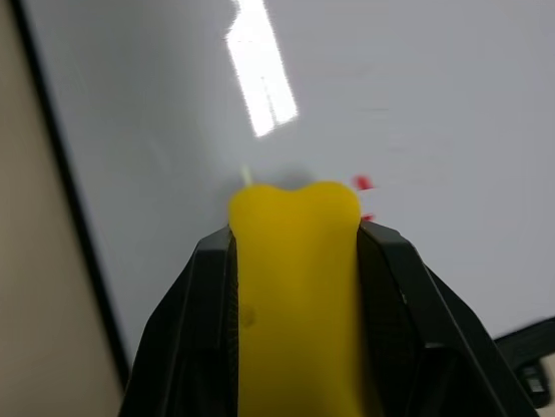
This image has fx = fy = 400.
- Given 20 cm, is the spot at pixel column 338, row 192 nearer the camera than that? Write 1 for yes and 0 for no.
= 1
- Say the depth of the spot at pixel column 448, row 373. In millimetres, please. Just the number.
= 64
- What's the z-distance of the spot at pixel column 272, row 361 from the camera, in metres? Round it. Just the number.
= 0.08
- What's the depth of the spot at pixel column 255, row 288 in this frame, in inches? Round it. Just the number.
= 3
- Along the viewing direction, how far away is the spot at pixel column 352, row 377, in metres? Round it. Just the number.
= 0.08
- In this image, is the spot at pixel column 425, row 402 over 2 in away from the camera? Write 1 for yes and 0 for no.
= 1
